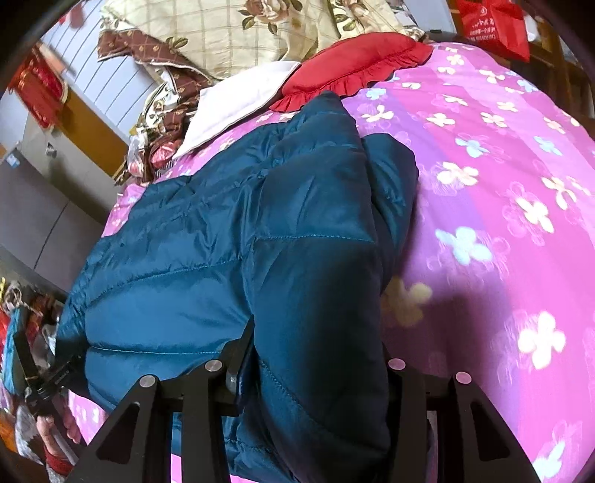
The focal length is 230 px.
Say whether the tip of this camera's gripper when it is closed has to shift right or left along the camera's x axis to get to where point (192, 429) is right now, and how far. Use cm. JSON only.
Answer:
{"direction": "left", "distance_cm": 3.0}

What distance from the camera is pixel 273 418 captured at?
0.222ft

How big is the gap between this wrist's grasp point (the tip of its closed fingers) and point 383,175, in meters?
0.110

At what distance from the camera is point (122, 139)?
874mm

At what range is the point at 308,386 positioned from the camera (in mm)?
66

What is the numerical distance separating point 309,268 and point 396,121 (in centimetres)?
26.7

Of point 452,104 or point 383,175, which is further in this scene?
point 452,104

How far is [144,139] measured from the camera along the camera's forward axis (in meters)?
0.689

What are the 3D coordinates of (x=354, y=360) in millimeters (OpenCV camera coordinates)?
(18, 32, 69)

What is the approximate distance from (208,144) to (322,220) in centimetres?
57.7

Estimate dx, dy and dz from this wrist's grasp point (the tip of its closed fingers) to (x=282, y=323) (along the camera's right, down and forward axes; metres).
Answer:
(-0.007, -0.014, -0.047)

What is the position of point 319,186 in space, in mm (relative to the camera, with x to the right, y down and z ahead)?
(10, -38, 109)

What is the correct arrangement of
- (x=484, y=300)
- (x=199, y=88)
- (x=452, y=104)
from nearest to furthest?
(x=484, y=300)
(x=452, y=104)
(x=199, y=88)

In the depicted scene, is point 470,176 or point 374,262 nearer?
point 374,262

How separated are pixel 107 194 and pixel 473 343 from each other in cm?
198.7

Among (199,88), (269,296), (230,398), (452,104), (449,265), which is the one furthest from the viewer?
(199,88)

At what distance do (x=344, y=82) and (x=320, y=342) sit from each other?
44.0 cm

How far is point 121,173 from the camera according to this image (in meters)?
0.819

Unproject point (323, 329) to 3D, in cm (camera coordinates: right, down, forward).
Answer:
(0.8, 2.3, 7.5)

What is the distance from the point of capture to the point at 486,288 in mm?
117

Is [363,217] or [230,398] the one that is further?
[363,217]

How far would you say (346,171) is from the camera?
11.1cm

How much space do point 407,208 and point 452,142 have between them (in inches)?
5.58

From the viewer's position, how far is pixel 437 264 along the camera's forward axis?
142 mm

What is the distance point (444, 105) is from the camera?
214 millimetres

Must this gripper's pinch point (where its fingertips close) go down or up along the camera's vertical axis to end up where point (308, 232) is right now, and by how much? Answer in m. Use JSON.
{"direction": "up", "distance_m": 0.050}
